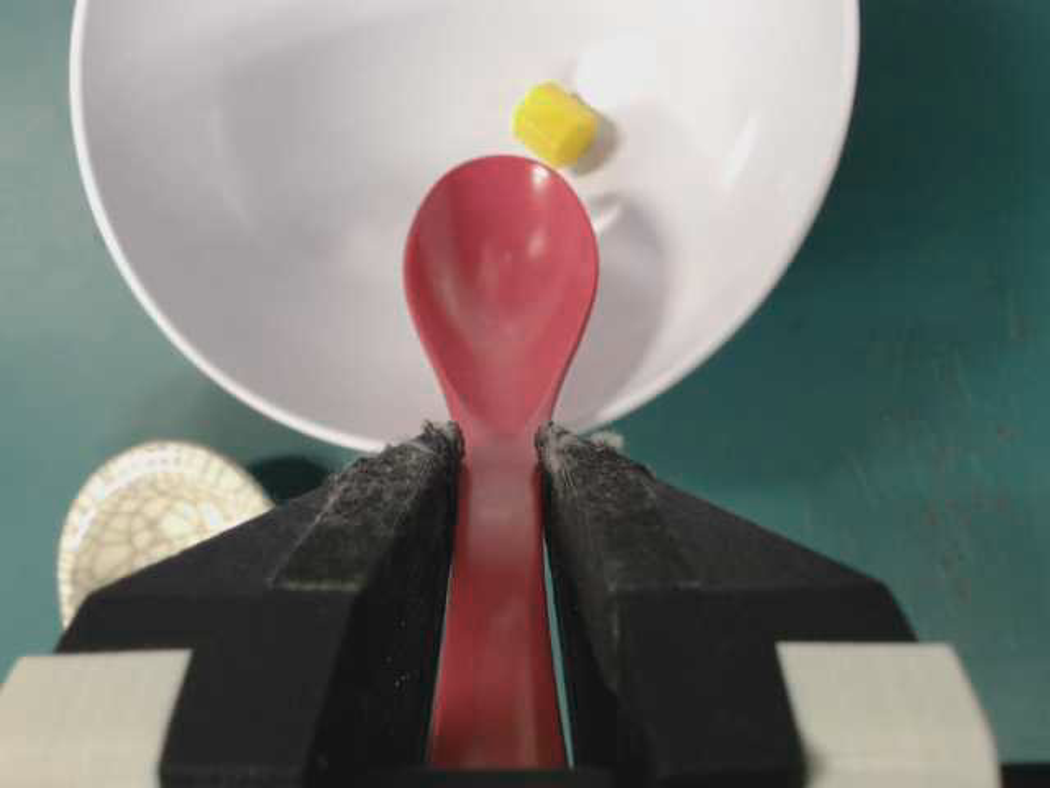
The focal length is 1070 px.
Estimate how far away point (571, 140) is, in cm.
24.0
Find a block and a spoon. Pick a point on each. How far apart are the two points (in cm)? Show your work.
Block: pixel (556, 123), depth ≈ 23.9 cm
Spoon: pixel (501, 296), depth ≈ 19.9 cm
Gap in the image plane ≈ 4.4 cm
Depth gap = 23.9 − 19.9 = 4.0 cm
Distance = √(gap in the image plane² + depth gap²) = √(4.4² + 4.0²) = 5.9 cm
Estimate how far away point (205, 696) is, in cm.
7.5
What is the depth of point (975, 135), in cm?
24.5
